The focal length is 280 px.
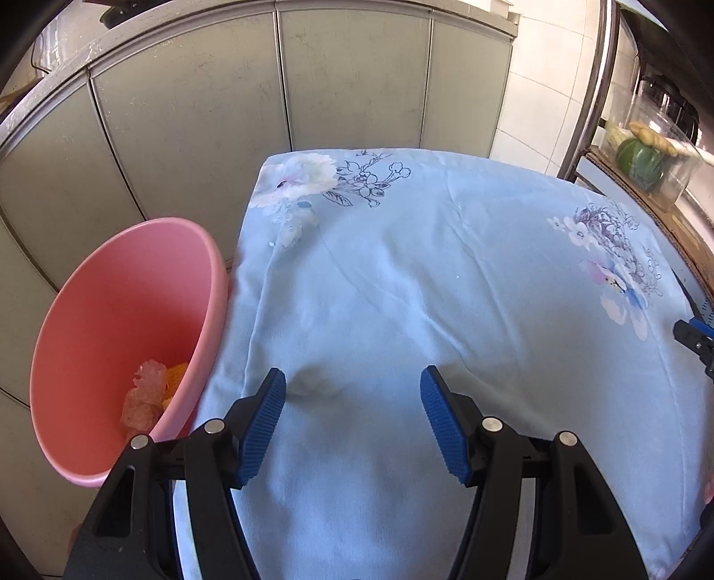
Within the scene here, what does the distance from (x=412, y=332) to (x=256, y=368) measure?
0.272 ft

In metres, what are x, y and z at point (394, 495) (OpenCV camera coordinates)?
(0.017, 0.084, 0.098)

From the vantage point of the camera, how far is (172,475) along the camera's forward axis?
5.8cm

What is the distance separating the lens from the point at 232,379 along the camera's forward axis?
121 millimetres

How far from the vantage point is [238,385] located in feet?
0.39

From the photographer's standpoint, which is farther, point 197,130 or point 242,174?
point 242,174

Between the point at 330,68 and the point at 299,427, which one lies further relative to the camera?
the point at 330,68

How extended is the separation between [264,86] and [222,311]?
21.64 inches

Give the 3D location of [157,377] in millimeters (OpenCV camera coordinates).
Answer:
(-202, 76, 222)

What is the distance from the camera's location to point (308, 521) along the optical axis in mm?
89

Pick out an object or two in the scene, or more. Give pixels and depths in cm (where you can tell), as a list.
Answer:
- pink bin (80,357)
- orange scrap (176,374)
- light blue flowered cloth (424,277): 16.7 cm

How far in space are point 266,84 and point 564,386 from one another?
2.173ft

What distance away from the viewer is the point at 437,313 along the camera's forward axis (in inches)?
5.97

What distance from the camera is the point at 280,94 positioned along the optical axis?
0.45 m

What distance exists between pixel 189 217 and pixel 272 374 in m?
0.64

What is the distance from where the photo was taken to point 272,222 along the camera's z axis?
185 millimetres

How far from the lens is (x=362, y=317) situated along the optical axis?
151 millimetres

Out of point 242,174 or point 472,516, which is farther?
point 242,174
